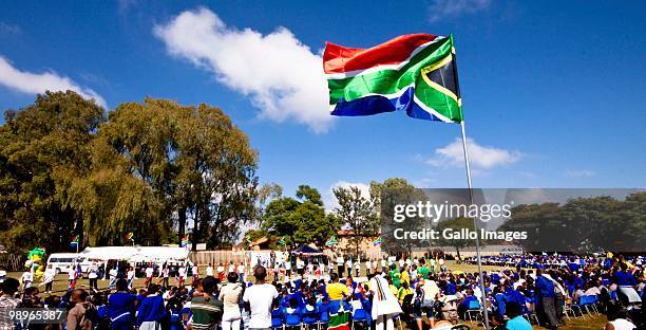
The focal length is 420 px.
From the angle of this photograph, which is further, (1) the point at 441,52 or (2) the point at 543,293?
(2) the point at 543,293

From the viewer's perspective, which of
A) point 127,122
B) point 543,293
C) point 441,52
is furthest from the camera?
point 127,122

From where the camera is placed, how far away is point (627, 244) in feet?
204

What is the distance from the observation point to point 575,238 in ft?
220

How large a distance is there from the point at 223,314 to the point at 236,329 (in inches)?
22.1

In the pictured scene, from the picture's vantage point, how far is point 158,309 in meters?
8.96

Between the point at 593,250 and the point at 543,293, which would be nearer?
the point at 543,293

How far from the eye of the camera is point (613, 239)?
63656mm

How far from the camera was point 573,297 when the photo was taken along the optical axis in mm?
14711

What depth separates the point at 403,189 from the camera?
220 feet

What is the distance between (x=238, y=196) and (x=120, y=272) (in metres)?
14.4

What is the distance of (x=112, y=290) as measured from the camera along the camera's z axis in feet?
67.7

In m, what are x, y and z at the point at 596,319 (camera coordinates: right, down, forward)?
(8.73, 4.93, 13.49)

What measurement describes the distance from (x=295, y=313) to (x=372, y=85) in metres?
6.86

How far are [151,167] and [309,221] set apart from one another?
32888 millimetres

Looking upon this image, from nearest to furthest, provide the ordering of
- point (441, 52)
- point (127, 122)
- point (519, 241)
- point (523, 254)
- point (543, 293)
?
point (441, 52) < point (543, 293) < point (127, 122) < point (523, 254) < point (519, 241)

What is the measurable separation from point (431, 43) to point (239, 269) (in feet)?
74.6

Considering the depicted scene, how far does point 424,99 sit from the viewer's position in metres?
7.58

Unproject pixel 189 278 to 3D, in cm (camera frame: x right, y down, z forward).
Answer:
(-1024, 870, 3247)

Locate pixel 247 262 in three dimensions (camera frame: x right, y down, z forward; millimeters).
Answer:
(-7184, 9294, 40312)

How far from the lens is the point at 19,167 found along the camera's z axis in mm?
38906

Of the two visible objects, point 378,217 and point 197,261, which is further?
point 378,217

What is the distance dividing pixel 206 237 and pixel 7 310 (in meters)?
36.8
